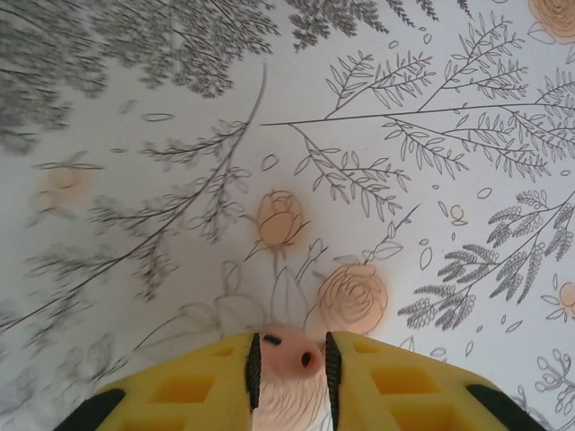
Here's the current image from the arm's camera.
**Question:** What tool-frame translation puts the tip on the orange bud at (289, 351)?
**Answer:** left: 0.001m / down: 0.017m / forward: 0.016m

